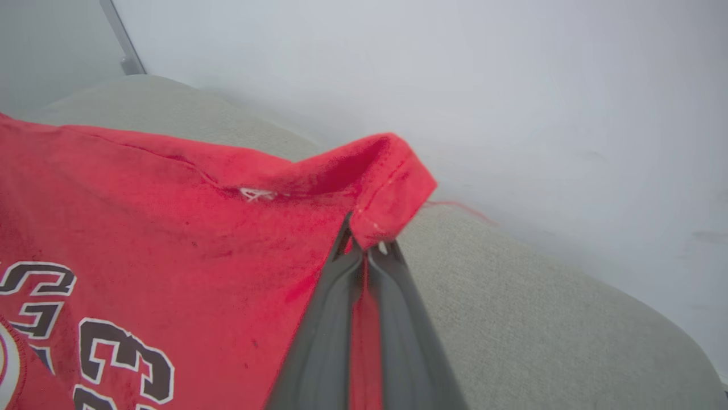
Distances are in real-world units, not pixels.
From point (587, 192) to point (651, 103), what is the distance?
0.15 m

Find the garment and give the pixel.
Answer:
(171, 216)

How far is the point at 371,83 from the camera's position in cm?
51.0

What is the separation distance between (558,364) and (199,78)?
96.0 centimetres

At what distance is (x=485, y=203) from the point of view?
549mm

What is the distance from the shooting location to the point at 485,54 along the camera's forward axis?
391 mm

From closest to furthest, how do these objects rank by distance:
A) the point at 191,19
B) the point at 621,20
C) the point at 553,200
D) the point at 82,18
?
1. the point at 621,20
2. the point at 553,200
3. the point at 191,19
4. the point at 82,18

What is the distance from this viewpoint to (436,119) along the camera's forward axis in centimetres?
49.1

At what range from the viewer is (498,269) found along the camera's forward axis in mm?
332

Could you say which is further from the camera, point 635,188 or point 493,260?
point 635,188

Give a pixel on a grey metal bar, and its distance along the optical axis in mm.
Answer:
(122, 39), 833 mm

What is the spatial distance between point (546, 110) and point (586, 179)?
0.439 ft

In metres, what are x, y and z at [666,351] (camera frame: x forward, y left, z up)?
(0.290, -0.345, -0.171)

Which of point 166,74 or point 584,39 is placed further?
point 166,74

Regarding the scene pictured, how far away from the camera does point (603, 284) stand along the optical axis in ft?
1.14

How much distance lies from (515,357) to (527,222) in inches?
13.11

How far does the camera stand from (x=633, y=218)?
42.4 cm

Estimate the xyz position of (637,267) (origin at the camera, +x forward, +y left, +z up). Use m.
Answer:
(0.469, -0.488, -0.118)

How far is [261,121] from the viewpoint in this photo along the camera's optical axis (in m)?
0.49
